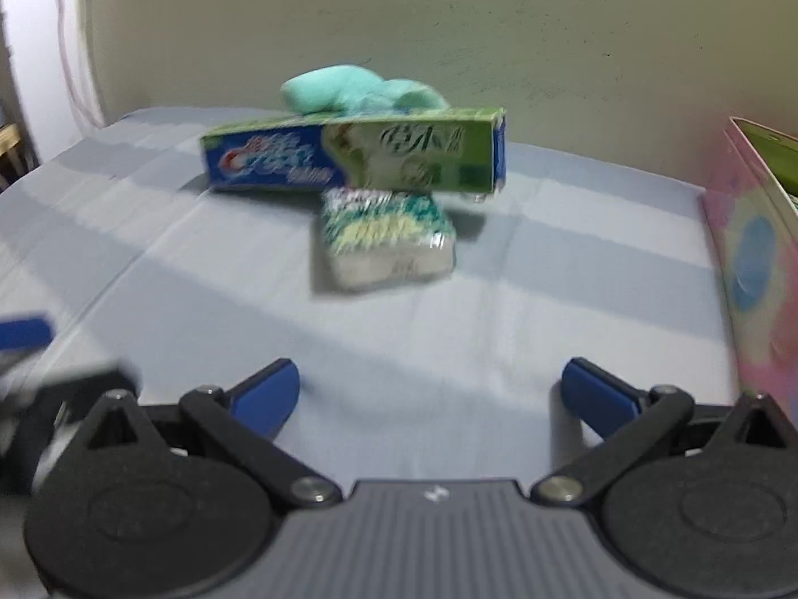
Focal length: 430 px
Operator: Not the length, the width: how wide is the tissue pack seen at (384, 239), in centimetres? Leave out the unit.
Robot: 5.7
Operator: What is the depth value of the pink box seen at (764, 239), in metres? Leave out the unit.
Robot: 0.160
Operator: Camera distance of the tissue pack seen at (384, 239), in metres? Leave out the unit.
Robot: 0.175
